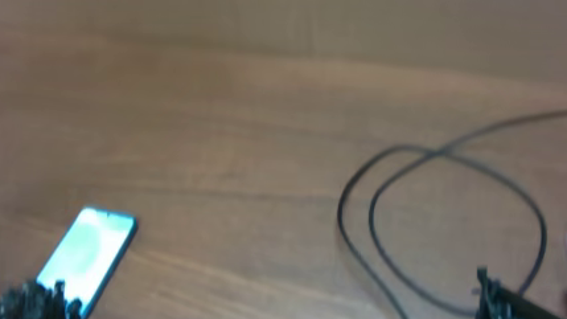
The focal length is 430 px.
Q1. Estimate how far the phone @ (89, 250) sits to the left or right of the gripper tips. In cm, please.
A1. left by 20.1cm

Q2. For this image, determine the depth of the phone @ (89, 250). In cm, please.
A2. 46.3cm

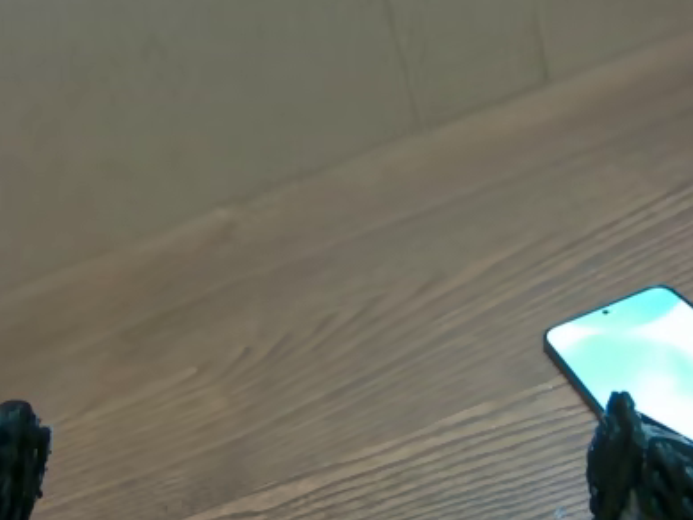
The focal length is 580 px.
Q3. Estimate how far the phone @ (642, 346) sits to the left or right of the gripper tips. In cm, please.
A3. right by 15.9cm

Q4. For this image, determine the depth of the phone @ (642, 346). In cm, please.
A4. 28.8cm

